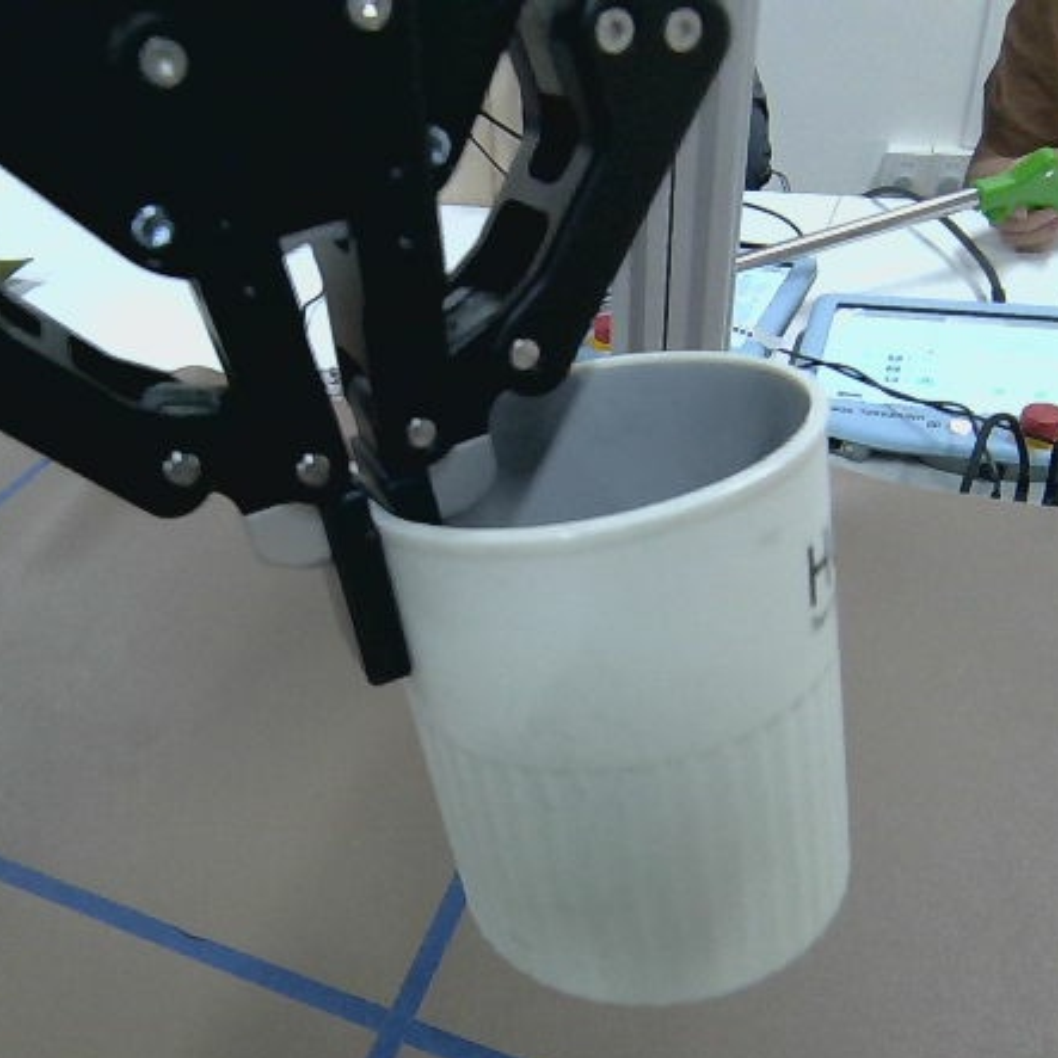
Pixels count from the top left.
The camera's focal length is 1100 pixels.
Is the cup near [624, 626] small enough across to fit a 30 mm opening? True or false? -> False
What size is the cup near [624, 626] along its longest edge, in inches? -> 5 in
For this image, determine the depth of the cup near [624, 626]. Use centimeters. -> 17 cm
